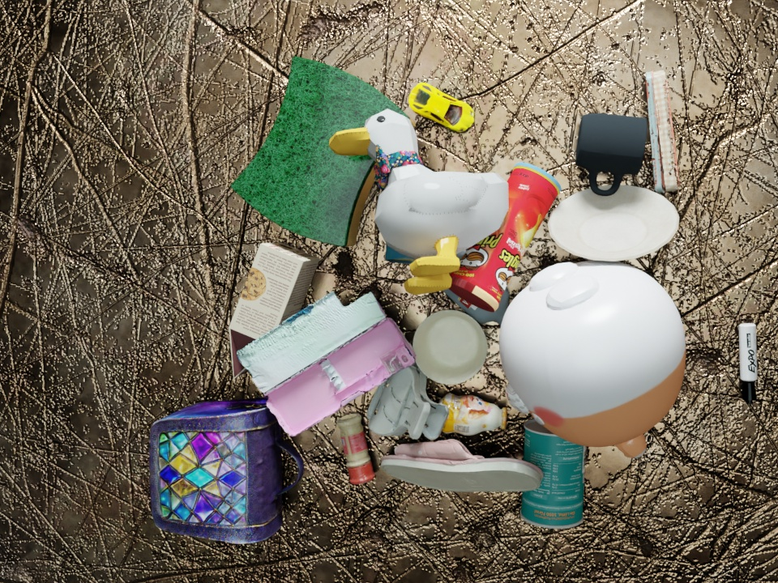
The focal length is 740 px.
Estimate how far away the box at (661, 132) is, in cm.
112.9
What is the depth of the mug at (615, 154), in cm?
111.8
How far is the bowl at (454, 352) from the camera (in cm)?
116.6
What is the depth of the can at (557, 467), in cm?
115.6
